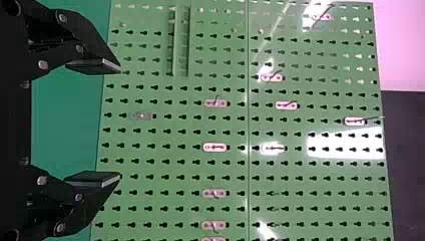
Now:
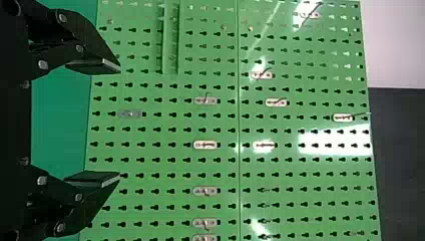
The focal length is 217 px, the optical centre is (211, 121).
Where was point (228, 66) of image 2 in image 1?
[237, 69]
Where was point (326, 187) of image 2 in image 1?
[337, 191]
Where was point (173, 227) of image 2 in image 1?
[182, 229]
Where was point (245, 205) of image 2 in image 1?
[254, 208]
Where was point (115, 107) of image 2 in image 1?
[126, 109]
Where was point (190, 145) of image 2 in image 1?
[200, 147]
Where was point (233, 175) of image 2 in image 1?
[242, 178]
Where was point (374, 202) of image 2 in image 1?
[387, 208]
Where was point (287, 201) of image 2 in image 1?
[296, 205]
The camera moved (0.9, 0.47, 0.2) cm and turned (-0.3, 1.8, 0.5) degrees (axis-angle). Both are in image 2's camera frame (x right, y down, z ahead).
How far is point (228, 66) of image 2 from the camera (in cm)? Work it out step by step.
Same point in image 1: (237, 69)
Lens distortion: small
Without the rotation = (237, 69) rotated by (0.3, -1.8, -0.5) degrees = (230, 68)
Parallax in x = 230 - 228 = 2 px, too small to triangulate
Depth ~ 78.7 cm
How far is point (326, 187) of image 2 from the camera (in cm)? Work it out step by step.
Same point in image 1: (337, 191)
Lens distortion: small
Without the rotation = (337, 191) rotated by (0.3, -1.8, -0.5) degrees = (328, 187)
Parallax in x = 328 - 326 = 2 px, too small to triangulate
Depth ~ 76.5 cm
